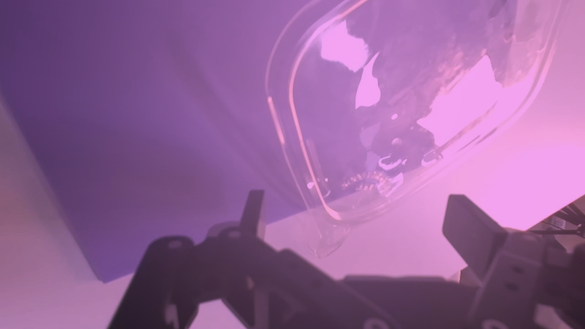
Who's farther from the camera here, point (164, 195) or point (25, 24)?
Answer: point (164, 195)
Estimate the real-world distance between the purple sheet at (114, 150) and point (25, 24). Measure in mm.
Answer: 53 mm
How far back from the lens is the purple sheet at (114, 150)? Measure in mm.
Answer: 143 mm
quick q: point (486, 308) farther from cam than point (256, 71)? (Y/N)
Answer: N
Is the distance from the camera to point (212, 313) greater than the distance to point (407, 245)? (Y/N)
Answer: N
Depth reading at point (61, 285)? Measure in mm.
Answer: 157 mm
